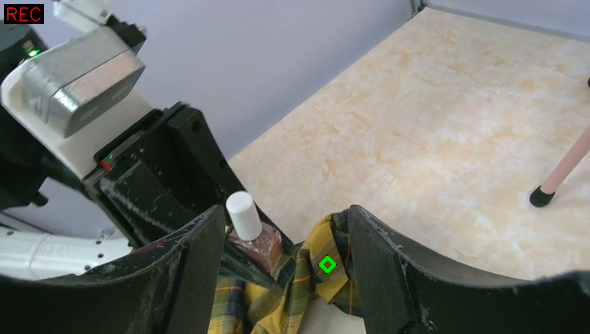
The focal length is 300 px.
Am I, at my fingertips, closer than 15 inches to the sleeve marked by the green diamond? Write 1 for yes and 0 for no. 1
